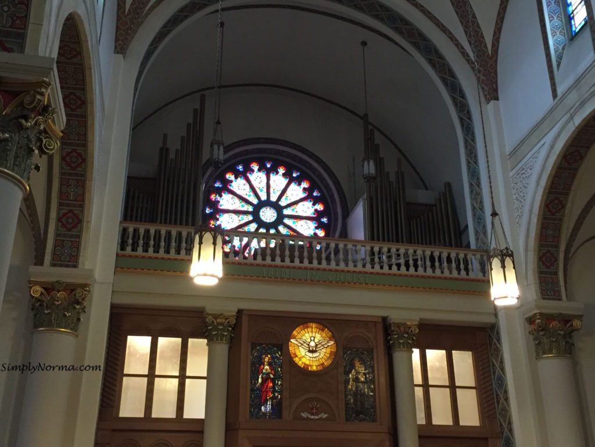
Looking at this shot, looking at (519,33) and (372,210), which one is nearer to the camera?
(519,33)

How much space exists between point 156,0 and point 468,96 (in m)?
5.37

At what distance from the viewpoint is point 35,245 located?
930cm

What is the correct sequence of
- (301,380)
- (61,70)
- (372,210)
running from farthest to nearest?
(372,210), (301,380), (61,70)

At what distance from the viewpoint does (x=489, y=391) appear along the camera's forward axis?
10.4 m

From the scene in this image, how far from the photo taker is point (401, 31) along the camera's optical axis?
12.3 metres

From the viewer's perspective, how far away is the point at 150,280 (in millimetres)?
9812

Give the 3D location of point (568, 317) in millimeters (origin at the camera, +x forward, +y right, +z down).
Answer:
(10117, 3949, 1367)

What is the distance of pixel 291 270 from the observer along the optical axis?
10.3 m

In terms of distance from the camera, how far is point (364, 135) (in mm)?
15273

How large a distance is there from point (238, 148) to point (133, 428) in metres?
7.24

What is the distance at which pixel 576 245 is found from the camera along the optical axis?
11.0 meters

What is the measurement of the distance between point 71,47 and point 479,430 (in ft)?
25.0

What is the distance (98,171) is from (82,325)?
213cm

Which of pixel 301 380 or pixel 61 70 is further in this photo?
pixel 301 380

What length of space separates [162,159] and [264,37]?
3217 mm

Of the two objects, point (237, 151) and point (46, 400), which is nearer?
point (46, 400)

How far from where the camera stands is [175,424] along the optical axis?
9508mm

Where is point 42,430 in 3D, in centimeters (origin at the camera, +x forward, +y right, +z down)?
(808, -297, 241)

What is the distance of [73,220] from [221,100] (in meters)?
6.86

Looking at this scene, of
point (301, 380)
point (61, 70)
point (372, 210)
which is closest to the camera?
point (61, 70)

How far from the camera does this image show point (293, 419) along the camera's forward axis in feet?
31.2

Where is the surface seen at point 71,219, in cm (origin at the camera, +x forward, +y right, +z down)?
(920, -299, -6)
